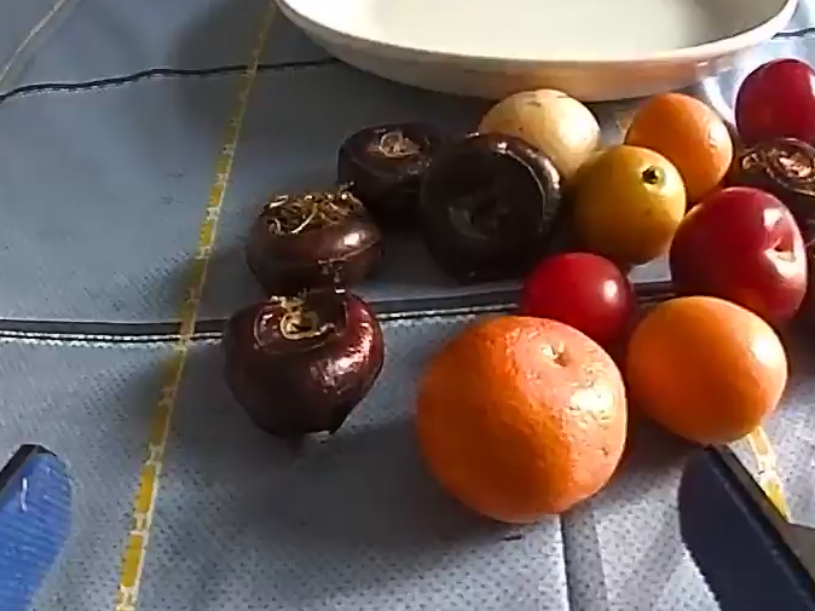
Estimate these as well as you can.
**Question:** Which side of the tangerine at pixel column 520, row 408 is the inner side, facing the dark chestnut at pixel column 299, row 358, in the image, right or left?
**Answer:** left

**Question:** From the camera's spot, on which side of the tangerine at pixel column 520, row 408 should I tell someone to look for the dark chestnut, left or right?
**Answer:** left

